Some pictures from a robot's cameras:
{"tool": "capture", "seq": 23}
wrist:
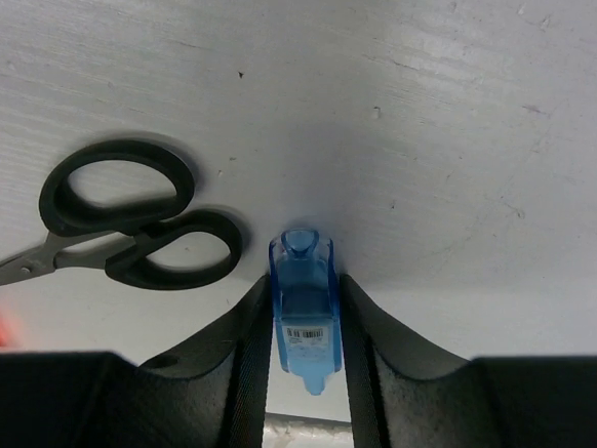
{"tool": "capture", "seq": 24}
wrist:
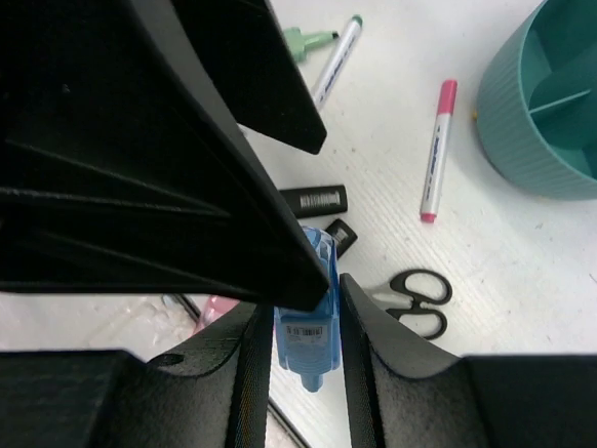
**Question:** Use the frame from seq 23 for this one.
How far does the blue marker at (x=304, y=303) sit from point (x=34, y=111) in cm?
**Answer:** 9.1 centimeters.

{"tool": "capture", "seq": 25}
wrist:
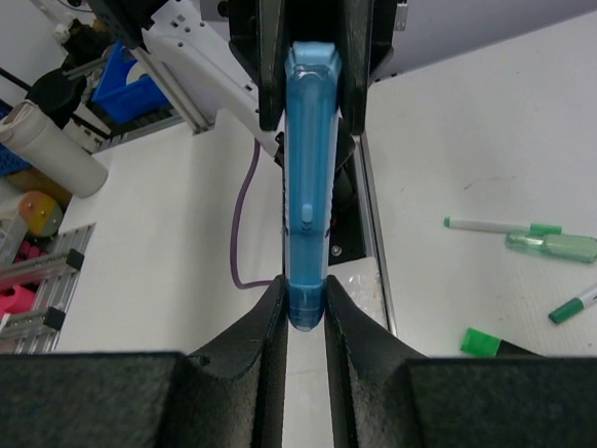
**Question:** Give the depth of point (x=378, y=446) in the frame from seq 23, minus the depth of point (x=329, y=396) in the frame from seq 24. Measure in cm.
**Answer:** -26.9 centimeters.

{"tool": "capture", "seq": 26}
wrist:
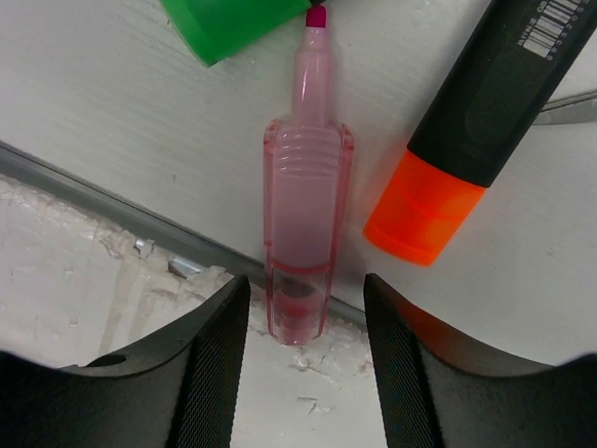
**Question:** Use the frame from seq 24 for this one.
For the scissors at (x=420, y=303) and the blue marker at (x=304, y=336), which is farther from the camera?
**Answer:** The scissors.

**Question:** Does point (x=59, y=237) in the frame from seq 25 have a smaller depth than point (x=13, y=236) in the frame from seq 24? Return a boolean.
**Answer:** False

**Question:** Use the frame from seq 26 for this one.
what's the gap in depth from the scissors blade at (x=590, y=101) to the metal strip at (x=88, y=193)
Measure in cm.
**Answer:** 3.3 centimeters.

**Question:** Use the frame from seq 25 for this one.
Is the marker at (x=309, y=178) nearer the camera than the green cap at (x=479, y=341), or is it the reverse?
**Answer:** The marker.

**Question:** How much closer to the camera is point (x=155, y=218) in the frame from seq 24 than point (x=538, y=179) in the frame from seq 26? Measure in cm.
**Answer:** 4.3 centimeters.

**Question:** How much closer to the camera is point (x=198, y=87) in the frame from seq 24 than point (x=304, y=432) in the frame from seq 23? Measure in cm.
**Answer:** 17.4 centimeters.

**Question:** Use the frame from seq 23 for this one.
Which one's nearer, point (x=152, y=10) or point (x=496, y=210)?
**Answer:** Point (x=152, y=10).

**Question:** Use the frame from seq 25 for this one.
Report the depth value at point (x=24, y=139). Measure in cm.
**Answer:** 68.9 centimeters.

